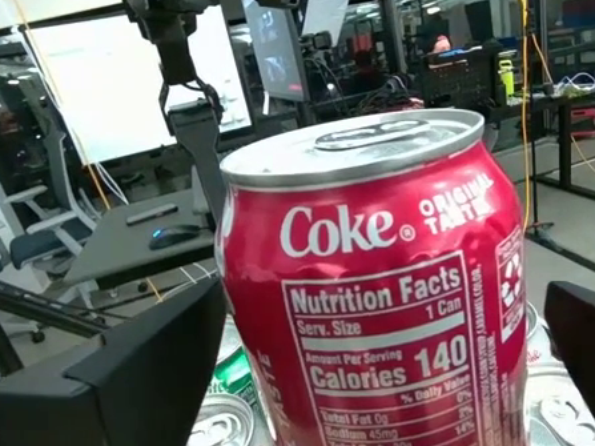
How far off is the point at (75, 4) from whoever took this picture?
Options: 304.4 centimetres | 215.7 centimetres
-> 304.4 centimetres
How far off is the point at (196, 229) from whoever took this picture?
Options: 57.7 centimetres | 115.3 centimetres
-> 115.3 centimetres
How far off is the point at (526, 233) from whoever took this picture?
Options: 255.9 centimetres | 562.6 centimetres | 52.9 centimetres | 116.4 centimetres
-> 255.9 centimetres
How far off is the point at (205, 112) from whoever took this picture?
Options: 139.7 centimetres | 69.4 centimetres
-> 69.4 centimetres
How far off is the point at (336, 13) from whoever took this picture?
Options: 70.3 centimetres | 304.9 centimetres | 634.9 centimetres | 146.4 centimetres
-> 304.9 centimetres
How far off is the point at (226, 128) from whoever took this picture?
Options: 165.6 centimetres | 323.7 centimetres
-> 323.7 centimetres
